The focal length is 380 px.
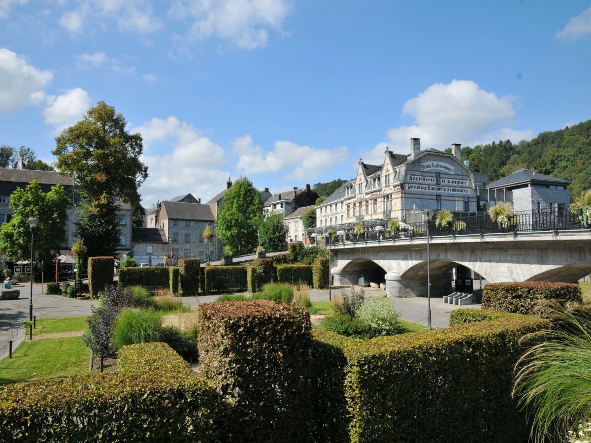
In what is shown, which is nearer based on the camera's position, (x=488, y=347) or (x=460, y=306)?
(x=488, y=347)

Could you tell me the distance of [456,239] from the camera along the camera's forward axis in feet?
70.4

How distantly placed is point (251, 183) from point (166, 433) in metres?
51.6

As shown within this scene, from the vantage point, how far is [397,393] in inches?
213

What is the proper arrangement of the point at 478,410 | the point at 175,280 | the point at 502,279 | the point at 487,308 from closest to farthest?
the point at 478,410, the point at 487,308, the point at 502,279, the point at 175,280

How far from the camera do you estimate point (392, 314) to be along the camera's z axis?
536 inches

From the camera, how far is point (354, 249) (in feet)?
115

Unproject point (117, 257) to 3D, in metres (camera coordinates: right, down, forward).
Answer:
(-18.65, 3.80, 39.44)

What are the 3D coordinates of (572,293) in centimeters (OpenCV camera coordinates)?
(731, 190, 990)

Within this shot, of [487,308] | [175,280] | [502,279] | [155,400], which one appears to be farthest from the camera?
[175,280]

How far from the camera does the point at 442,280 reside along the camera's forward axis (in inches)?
1244

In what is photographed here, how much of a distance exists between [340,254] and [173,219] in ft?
105

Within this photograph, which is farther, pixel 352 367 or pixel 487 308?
pixel 487 308

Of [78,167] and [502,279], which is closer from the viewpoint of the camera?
[502,279]

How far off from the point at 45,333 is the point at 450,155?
4197 centimetres

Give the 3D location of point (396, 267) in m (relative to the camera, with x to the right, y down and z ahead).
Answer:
(7.89, 3.61, 29.41)

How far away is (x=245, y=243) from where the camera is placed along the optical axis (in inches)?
2136

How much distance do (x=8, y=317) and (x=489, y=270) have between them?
25.2 metres

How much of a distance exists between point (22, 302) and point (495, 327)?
2768cm

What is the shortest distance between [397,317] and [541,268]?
8794 mm

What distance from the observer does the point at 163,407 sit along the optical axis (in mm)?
4066

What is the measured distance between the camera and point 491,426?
6.42 metres

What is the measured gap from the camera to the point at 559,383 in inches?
190
